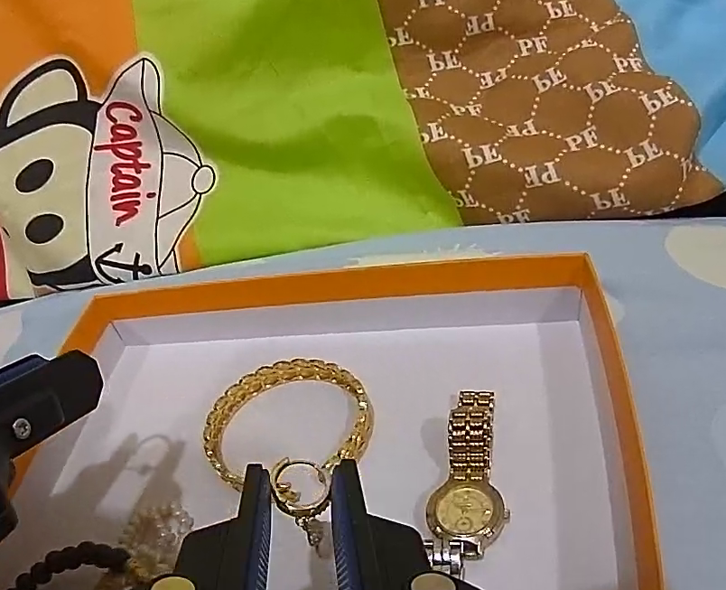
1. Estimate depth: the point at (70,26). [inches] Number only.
11.8
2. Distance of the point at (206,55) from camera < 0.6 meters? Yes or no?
Yes.
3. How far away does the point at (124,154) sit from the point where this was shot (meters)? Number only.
0.327
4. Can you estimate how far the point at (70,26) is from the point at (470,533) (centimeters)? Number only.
36.2
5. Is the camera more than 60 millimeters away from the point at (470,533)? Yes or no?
Yes.
